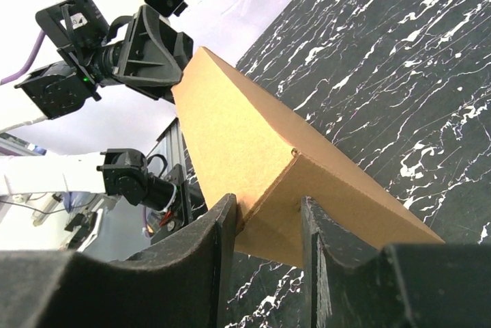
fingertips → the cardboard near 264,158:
0.9 in
